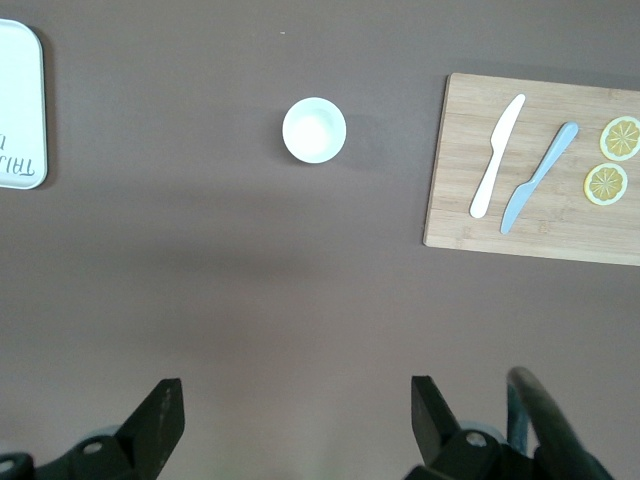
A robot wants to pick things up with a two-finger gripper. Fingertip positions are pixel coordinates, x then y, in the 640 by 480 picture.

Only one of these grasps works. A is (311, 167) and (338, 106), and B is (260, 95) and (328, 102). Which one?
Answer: A

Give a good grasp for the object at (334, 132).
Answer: [[283, 115], [350, 125]]

